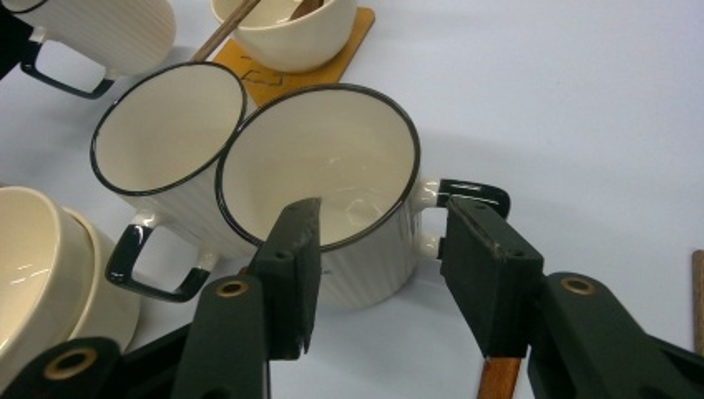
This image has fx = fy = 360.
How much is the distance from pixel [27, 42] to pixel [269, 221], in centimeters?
27 centimeters
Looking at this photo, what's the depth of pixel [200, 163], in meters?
0.26 meters
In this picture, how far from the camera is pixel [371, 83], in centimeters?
30 centimeters
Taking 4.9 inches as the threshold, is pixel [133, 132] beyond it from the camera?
yes
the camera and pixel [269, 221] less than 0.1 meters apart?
no
